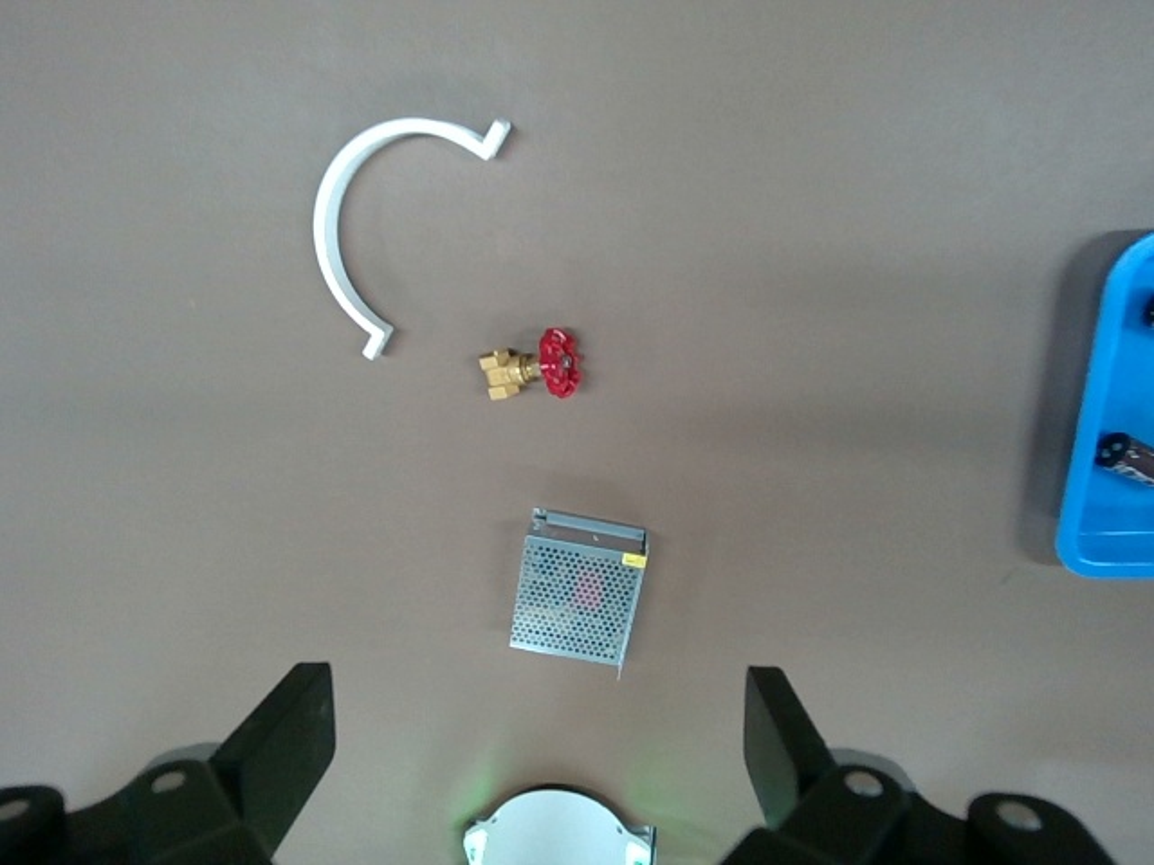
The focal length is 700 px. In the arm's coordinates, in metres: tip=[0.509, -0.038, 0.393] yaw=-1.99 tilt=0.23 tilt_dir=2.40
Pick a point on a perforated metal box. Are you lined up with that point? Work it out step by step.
Perforated metal box: at (583, 566)
Where the gripper would land: (605, 366)
Offset right in the picture: about -0.018 m
Offset up in the picture: about -0.157 m
Picture right, in the arm's axes = (cos(yaw), sin(yaw)) = (cos(-1.99), sin(-1.99)) = (-0.407, -0.913)
Picture up, in the arm's axes = (-sin(yaw), cos(yaw)) = (0.913, -0.407)
Move = offset right * picture right + offset up * picture up = -0.018 * (-0.407, -0.913) + (-0.157) * (0.913, -0.407) = (-0.136, 0.080) m
Target = tip + move = (0.509, -0.038) + (-0.136, 0.080) = (0.373, 0.042) m
Length of the move = sqrt((-0.136)^2 + 0.080^2) = 0.158 m
Lined up (within 0.02 m)? 0.158 >= 0.02, so no
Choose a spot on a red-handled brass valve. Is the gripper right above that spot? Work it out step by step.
Red-handled brass valve: at (511, 370)
Where the gripper would land: (605, 366)
Offset right in the picture: about -0.070 m
Offset up in the picture: about 0.003 m
Picture right, in the arm's axes = (cos(yaw), sin(yaw)) = (cos(-1.99), sin(-1.99)) = (-0.407, -0.913)
Picture up, in the arm's axes = (-sin(yaw), cos(yaw)) = (0.913, -0.407)
Move = offset right * picture right + offset up * picture up = -0.070 * (-0.407, -0.913) + 0.003 * (0.913, -0.407) = (0.031, 0.063) m
Target = tip + move = (0.509, -0.038) + (0.031, 0.063) = (0.540, 0.025) m
Length of the move = sqrt(0.031^2 + 0.063^2) = 0.070 m
Lined up (within 0.02 m)? 0.070 >= 0.02, so no
